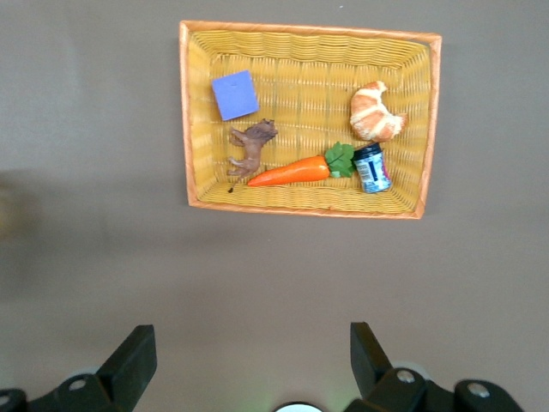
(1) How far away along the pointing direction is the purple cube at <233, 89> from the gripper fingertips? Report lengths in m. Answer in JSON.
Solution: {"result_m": 0.374}
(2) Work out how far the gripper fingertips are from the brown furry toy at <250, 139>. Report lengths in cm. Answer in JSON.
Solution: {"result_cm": 43.8}
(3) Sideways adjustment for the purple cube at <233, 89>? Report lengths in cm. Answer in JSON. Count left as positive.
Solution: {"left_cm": 5.2}
